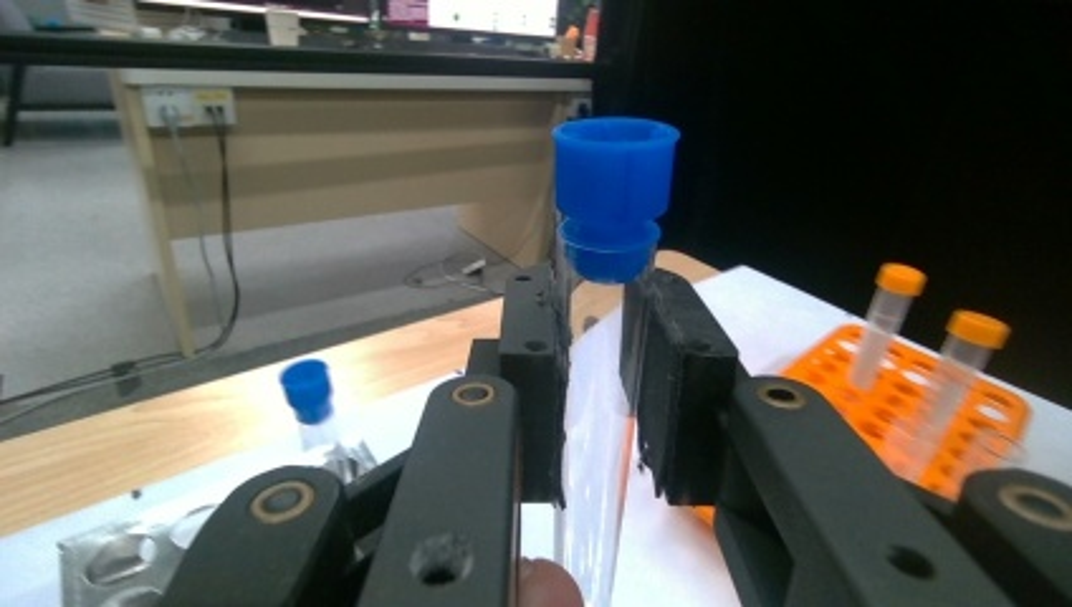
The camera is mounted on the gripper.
Q: How much jaw opening does the blue cap require? Report lengths in meters.
A: 0.016
Q: I'd like the distance from the camera to the blue cap. Report lengths in meters.
A: 0.075
